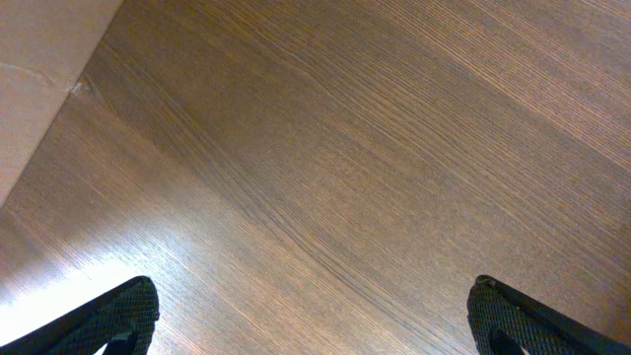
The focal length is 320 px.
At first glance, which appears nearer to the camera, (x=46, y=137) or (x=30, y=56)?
(x=30, y=56)

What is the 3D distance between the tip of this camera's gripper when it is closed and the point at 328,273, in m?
0.283

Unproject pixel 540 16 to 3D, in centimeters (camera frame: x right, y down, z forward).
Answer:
(23.3, -16.8, 32.8)

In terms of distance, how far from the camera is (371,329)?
360 mm

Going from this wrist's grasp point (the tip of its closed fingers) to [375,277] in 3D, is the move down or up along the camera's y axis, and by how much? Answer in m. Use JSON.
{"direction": "down", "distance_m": 0.077}

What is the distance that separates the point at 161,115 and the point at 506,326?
42.3 centimetres

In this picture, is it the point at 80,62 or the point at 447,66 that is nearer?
the point at 447,66

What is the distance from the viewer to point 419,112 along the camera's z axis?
34.9 centimetres

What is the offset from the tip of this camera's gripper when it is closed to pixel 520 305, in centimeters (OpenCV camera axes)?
(4.8, -0.4, -2.2)

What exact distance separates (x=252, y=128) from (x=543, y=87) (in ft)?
1.043

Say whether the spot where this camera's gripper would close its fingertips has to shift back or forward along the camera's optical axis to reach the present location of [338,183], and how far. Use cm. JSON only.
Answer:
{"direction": "forward", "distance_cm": 27.0}

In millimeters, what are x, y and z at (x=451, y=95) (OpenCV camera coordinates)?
(145, -90, 344)

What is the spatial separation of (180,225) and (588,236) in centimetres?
45.3

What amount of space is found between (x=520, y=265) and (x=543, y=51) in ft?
0.735

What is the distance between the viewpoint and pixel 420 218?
35.0 cm

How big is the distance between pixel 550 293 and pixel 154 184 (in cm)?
47.0

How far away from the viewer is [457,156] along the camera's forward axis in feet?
1.125

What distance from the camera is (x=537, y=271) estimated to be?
0.330m

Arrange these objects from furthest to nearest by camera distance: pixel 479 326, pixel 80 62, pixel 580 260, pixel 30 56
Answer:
pixel 80 62 → pixel 30 56 → pixel 580 260 → pixel 479 326

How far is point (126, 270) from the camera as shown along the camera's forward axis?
1.366 feet

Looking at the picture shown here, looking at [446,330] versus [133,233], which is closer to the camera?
[446,330]

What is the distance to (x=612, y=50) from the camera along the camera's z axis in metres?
0.317

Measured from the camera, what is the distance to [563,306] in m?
0.326

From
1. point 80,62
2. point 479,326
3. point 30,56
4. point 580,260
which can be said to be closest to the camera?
point 479,326

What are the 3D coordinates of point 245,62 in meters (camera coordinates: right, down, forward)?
(-0.086, -0.139, 0.384)

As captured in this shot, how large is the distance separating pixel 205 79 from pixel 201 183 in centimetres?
12.9

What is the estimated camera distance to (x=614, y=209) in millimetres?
318
